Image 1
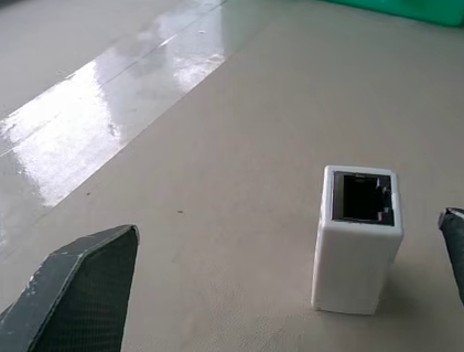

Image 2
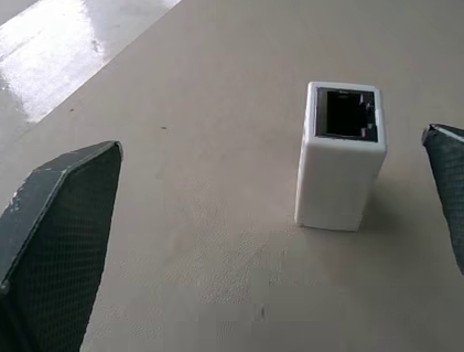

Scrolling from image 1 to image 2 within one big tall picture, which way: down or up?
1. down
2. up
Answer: 1. down
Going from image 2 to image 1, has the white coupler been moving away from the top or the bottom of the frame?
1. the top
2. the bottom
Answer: 1. the top
